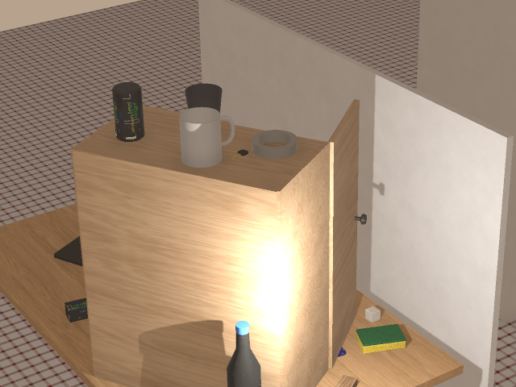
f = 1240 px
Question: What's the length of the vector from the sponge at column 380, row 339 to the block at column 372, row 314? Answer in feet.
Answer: 0.4

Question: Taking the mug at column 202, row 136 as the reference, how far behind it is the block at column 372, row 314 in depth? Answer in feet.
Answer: 1.9

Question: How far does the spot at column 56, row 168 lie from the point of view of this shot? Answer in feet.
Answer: 18.9

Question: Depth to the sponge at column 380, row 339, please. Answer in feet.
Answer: 10.2

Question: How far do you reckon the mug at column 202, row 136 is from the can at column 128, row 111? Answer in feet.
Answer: 0.7

